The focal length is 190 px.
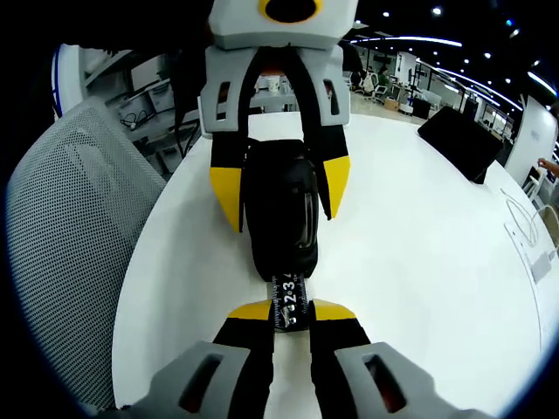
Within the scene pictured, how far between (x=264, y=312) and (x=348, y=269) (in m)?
0.085

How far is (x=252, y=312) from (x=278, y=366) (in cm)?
5.2

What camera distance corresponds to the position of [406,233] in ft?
0.538

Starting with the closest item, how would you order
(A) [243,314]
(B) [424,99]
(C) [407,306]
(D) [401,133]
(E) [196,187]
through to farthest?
1. (A) [243,314]
2. (C) [407,306]
3. (E) [196,187]
4. (D) [401,133]
5. (B) [424,99]

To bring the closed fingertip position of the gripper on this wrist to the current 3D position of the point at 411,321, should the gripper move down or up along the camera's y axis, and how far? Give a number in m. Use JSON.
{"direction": "down", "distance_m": 0.024}

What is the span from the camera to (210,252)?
155 mm

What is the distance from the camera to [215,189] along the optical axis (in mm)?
112

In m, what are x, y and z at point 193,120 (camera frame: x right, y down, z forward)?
(-0.506, -0.506, 0.823)

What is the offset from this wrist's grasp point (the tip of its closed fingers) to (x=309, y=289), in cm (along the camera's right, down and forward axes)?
(1.3, -0.5, 0.7)

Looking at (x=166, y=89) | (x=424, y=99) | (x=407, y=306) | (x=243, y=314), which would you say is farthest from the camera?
(x=424, y=99)

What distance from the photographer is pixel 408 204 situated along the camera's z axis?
194mm

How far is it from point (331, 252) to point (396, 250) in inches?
2.57

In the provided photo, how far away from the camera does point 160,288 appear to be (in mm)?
127

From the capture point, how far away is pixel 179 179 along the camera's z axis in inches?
9.43

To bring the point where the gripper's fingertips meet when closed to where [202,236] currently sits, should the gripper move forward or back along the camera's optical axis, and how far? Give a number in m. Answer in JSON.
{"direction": "forward", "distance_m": 0.043}

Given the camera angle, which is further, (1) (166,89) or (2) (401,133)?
(1) (166,89)

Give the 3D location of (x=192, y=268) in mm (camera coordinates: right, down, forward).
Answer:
(-83, 48, 143)

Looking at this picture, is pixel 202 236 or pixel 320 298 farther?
pixel 202 236

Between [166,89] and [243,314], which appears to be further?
[166,89]

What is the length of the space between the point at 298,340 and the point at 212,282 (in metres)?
0.081

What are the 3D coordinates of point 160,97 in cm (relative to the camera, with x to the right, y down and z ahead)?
(-86.9, -80.3, 86.0)

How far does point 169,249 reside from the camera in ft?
0.514

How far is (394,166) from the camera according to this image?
25.4cm

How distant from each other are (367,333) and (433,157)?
381mm

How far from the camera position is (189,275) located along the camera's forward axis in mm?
138

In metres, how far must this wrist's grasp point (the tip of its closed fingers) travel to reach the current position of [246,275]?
0.041

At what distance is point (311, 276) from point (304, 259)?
3.0 cm
